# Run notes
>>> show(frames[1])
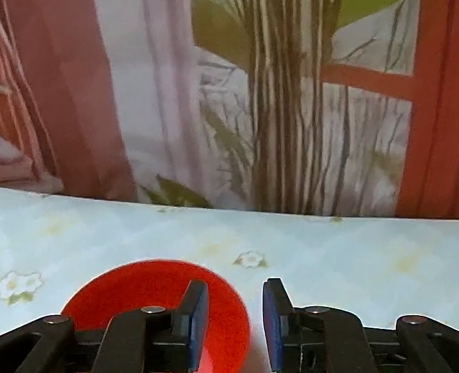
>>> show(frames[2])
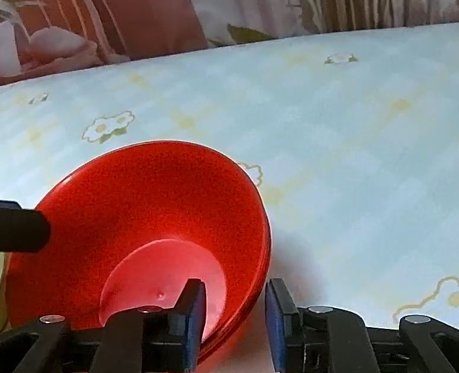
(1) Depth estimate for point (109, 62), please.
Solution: It's roughly 22.3 in from the lens.
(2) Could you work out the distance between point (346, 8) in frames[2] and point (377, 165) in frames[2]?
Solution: The distance is about 9.8 in.
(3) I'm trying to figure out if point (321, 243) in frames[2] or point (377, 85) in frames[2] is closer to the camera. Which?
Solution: Point (321, 243) in frames[2] sits closer.
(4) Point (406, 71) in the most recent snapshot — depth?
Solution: The depth is 12.2 in.
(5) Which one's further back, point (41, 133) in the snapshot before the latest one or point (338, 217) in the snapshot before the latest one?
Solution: I think point (41, 133) in the snapshot before the latest one.
